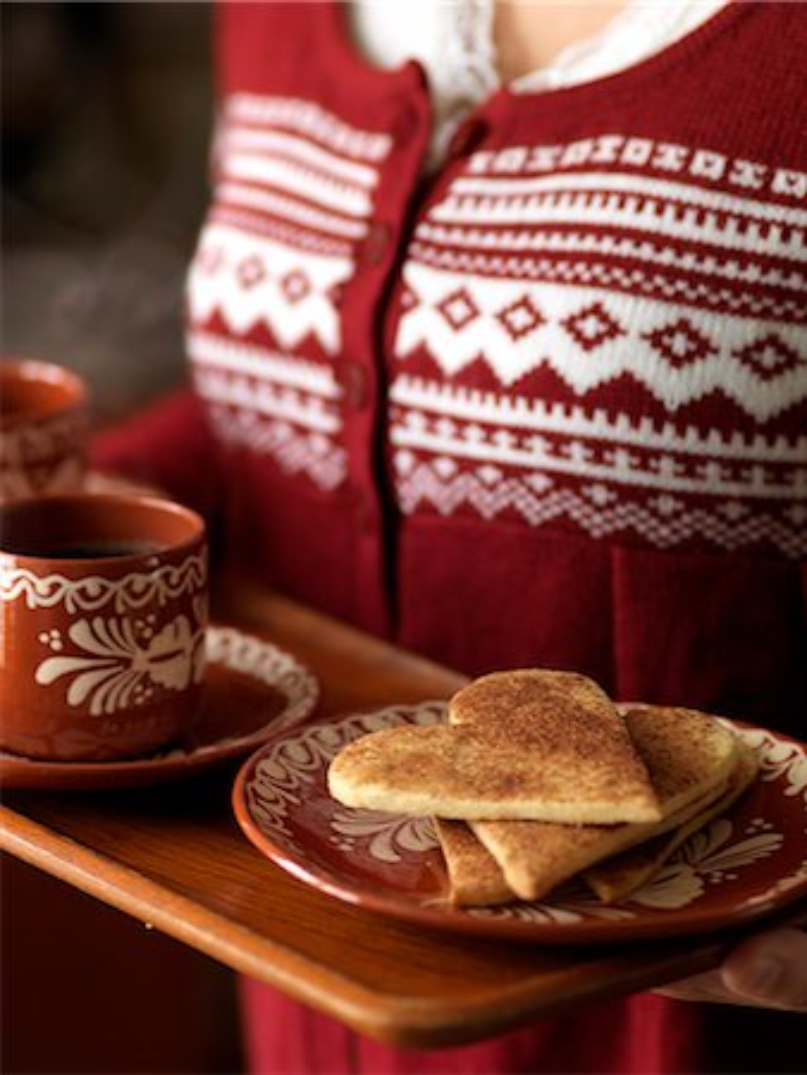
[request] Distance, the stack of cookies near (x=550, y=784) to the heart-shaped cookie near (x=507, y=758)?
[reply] 2.0 cm
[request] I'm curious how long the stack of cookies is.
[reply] 12.1 cm
